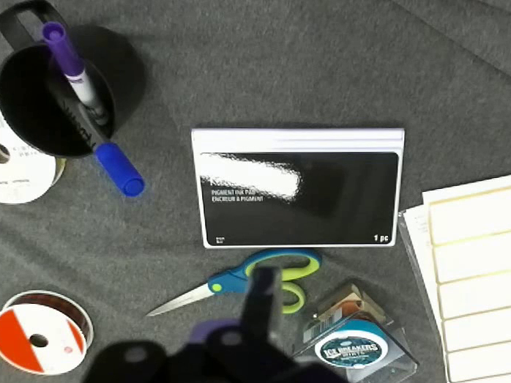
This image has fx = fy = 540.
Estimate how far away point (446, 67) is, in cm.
47.4
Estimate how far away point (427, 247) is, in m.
0.562
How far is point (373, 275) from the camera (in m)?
0.578
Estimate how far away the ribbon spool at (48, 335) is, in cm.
56.3
